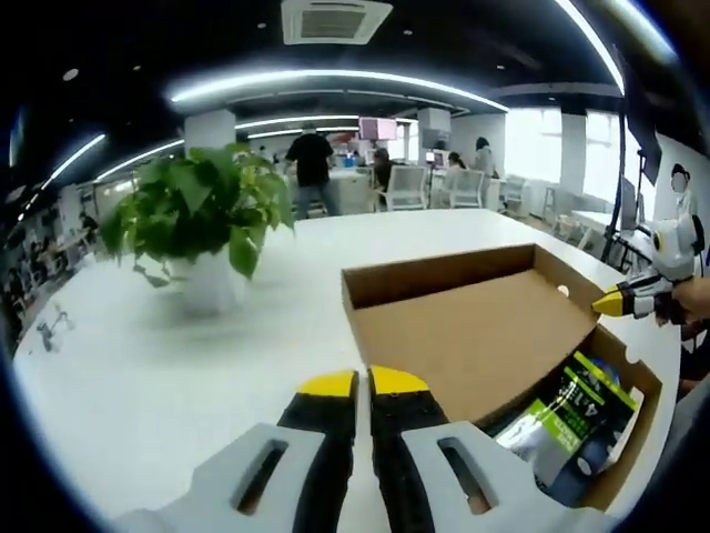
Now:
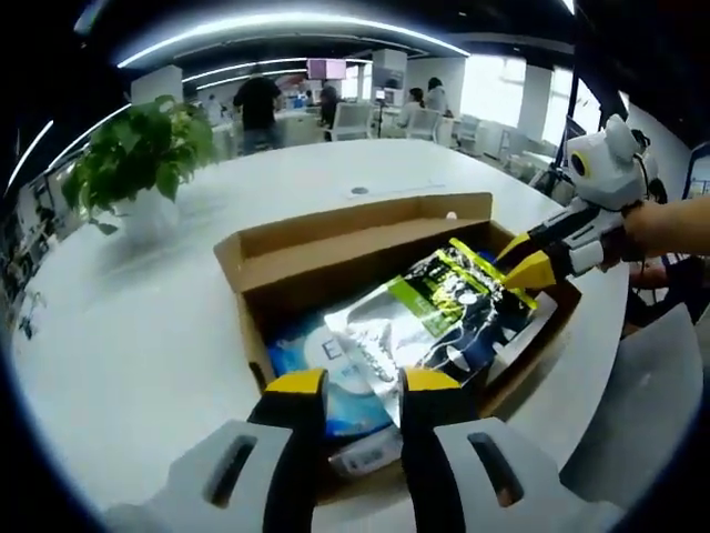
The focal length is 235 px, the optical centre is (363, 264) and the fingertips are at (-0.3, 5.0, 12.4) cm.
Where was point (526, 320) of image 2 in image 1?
[628, 421]
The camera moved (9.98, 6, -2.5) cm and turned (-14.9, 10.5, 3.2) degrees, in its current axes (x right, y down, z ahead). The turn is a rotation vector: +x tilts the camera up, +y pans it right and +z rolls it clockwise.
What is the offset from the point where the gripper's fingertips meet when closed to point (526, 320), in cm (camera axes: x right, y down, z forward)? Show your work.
Same point in image 1: (628, 421)
Lens distortion: too large to triangulate
Depth ≈ 16.5 cm
Right of the camera ≈ 14.2 cm
Down from the camera ≈ 4.9 cm
Offset = (right, down, depth) − fingertips = (14.2, 4.9, 16.5) − (-0.3, 5.0, 12.4) = (14.5, -0.1, 4.1) cm
Between the fingers? no
